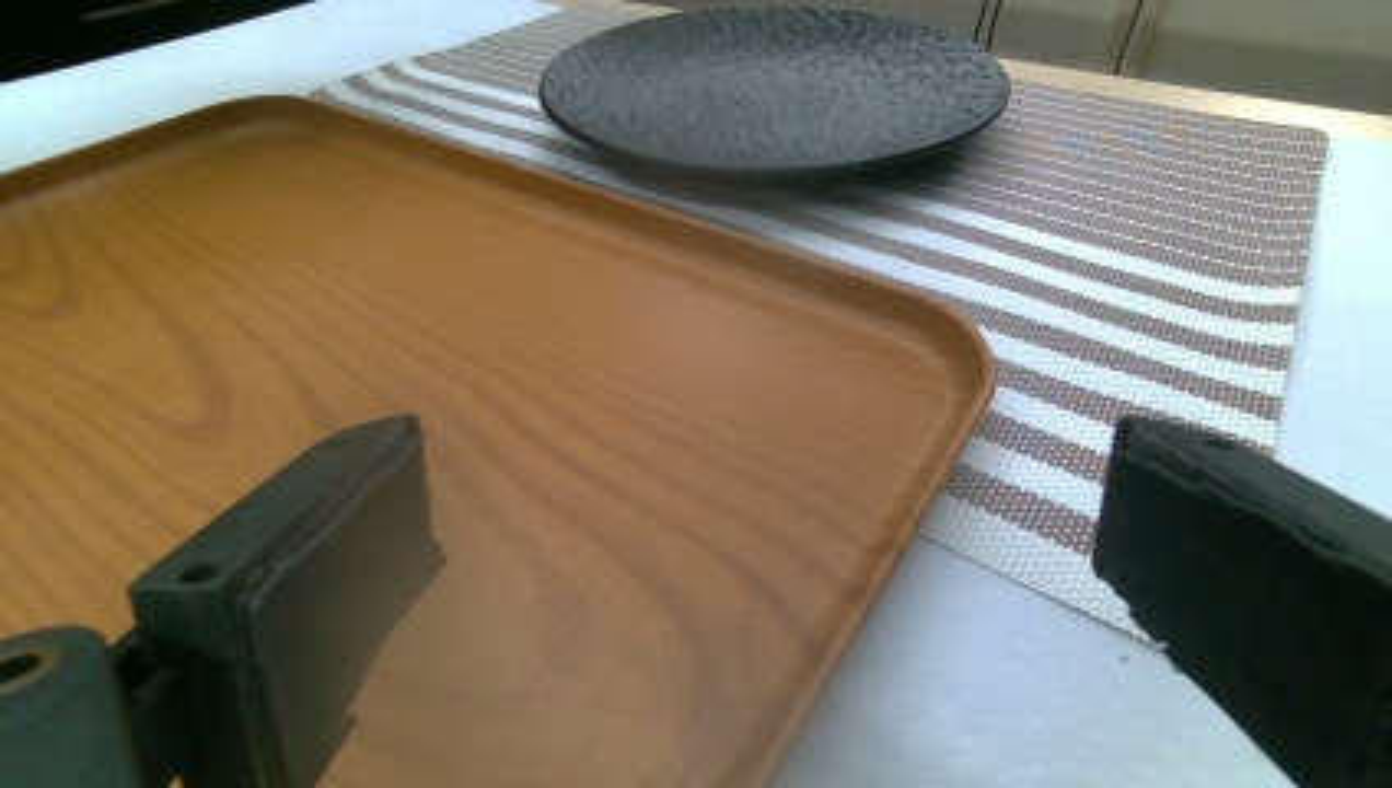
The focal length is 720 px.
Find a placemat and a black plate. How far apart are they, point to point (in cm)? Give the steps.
Placemat: at (1104, 228), depth ≈ 25.8 cm
Black plate: at (740, 90), depth ≈ 34.2 cm
Offset in the image plane ≈ 15.3 cm
Depth offset = 34.2 - 25.8 = 8.4 cm
Total distance = √(offset in the image plane² + depth offset²) = √(15.3² + 8.4²) = 17.5 cm
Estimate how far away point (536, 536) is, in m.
0.163
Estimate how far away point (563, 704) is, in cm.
13.5
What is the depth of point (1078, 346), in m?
0.210
